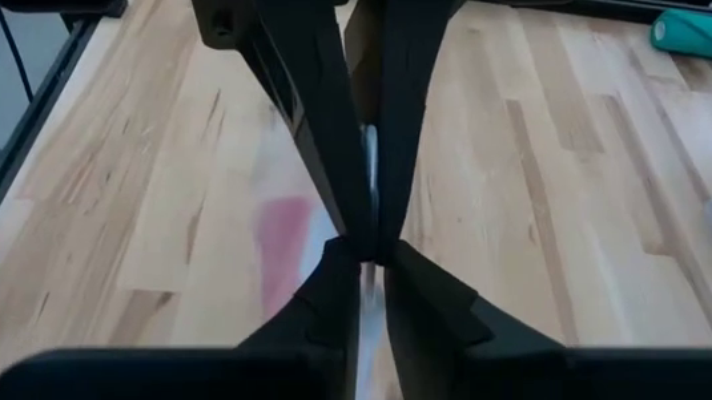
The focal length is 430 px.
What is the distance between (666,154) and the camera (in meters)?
0.424

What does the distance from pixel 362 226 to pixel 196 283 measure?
0.228 metres

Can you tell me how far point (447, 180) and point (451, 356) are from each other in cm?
31.2

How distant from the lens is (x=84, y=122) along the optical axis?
338 millimetres

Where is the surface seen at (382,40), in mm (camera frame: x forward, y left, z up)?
(90, -5, 34)

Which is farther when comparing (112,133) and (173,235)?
(112,133)

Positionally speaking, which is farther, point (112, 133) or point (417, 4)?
point (112, 133)

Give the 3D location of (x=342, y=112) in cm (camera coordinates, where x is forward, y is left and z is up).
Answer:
(8.9, 0.3, 1.8)

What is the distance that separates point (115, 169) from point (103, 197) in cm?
2.6

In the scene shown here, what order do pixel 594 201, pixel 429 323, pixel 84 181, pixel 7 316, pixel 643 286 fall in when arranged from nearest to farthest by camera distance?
pixel 429 323 < pixel 7 316 < pixel 84 181 < pixel 643 286 < pixel 594 201

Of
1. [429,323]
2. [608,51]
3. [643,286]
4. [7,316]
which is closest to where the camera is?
[429,323]

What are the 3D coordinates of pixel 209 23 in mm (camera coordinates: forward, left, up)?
(116, 41, 49)

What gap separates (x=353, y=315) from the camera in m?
0.071

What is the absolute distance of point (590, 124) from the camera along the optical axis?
0.431 metres

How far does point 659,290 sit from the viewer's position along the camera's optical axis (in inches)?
13.49

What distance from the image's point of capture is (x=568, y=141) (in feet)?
1.359

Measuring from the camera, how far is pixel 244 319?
0.279 meters

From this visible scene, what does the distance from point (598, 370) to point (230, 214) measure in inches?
11.95

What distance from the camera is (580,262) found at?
1.132 feet

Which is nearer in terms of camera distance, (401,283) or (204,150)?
(401,283)

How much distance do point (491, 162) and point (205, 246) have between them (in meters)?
0.250

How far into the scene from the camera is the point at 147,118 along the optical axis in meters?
0.350
